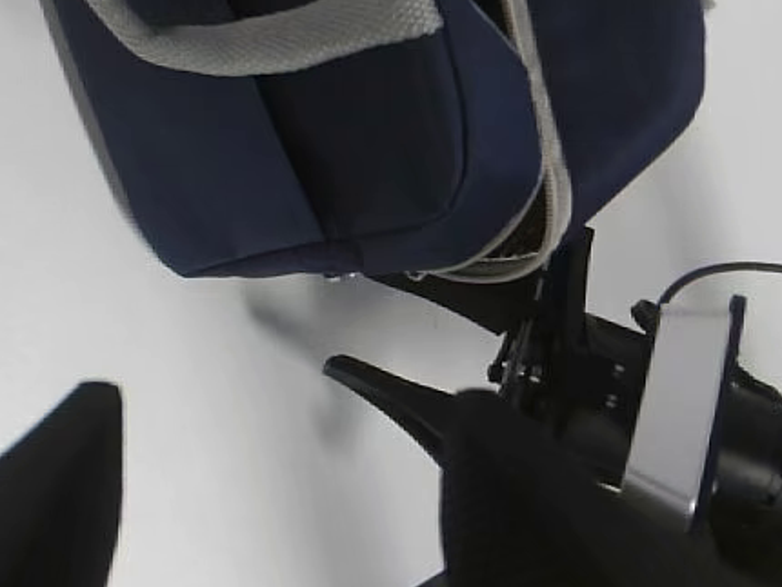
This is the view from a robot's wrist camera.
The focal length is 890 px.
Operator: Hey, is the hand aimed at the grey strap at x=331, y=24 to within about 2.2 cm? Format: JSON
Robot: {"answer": false}
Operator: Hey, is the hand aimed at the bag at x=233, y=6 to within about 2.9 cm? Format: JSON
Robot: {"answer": false}
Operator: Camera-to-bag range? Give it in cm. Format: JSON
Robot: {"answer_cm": 26.3}
